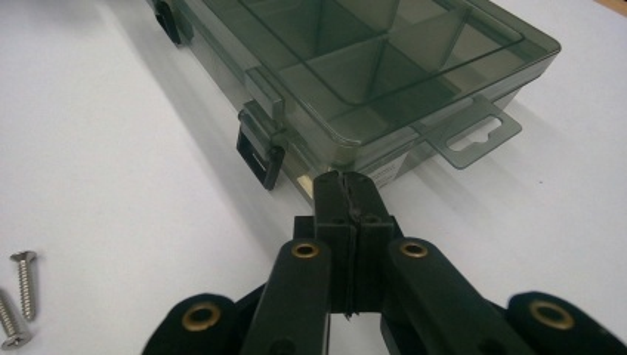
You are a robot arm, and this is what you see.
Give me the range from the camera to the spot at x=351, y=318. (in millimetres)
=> It's roughly 117 mm from the lens.
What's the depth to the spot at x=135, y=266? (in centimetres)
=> Somewhere near 12.1 cm.
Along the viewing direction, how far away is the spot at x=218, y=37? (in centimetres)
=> Maybe 14.2 cm.
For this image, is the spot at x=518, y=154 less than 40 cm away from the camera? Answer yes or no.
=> Yes
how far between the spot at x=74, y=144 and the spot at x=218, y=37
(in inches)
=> It comes to 3.3 in.
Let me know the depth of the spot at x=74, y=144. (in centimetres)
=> The spot at x=74, y=144 sits about 15.0 cm away.
